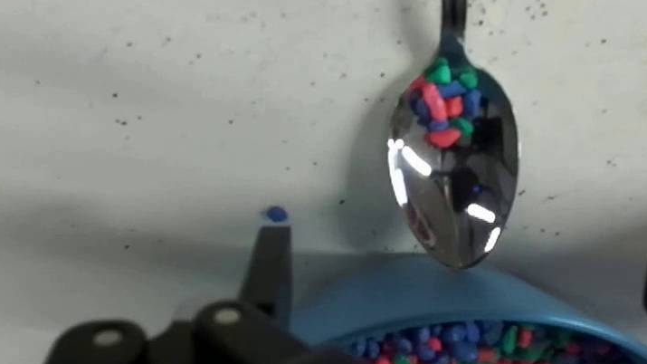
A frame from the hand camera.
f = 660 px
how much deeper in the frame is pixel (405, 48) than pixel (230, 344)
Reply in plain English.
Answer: 9.5 cm more distance.
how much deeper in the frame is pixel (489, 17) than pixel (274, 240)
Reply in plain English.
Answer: 5.2 cm more distance.
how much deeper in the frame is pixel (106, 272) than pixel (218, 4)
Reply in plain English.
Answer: 4.6 cm more distance.
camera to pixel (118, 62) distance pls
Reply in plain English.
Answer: Looks like 20.0 cm.
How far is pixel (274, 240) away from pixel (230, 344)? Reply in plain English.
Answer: 4.2 cm
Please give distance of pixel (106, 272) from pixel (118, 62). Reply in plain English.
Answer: roughly 8.0 cm
